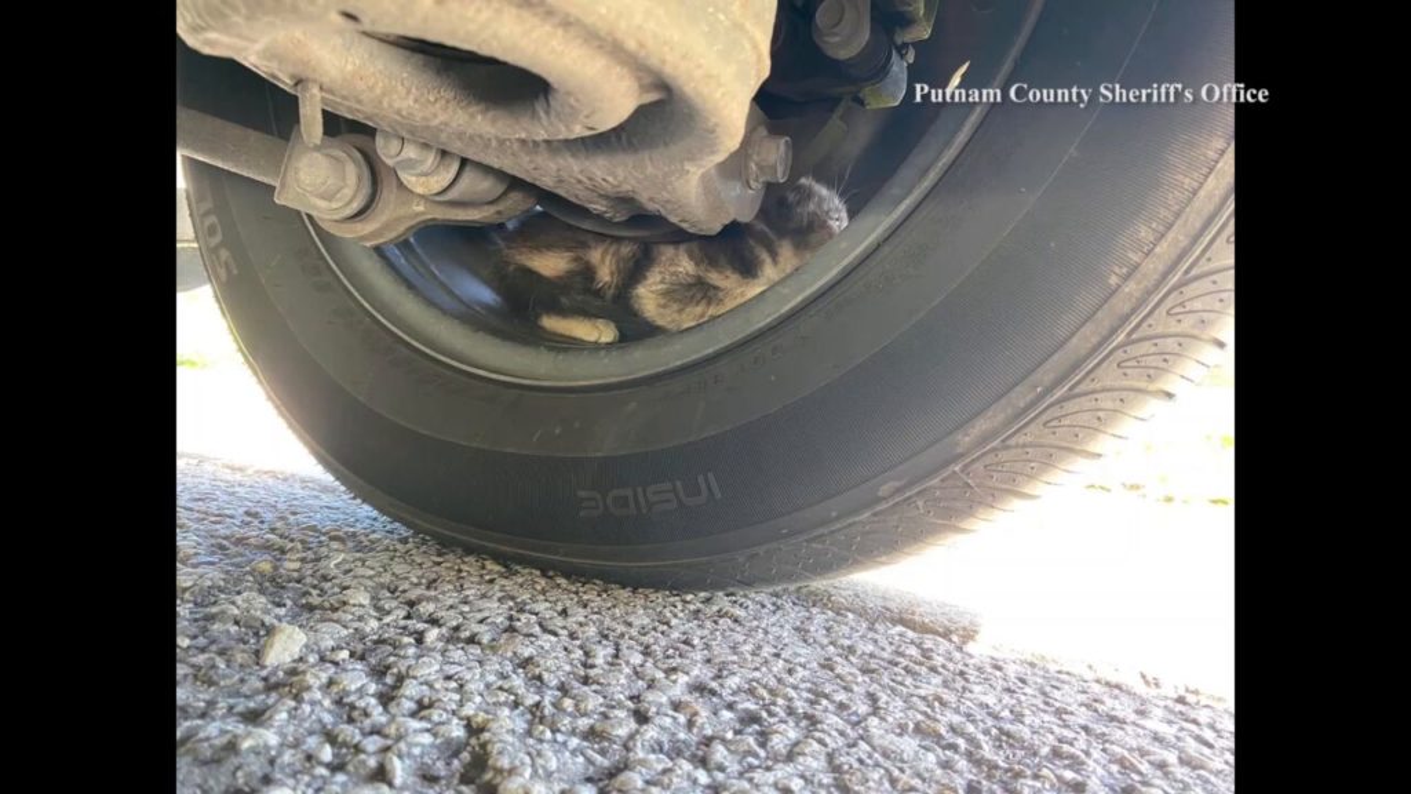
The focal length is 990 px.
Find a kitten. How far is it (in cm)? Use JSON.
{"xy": [662, 272], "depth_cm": 63.2}
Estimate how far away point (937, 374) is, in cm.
49.5
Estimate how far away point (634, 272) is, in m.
0.641
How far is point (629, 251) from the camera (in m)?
0.638
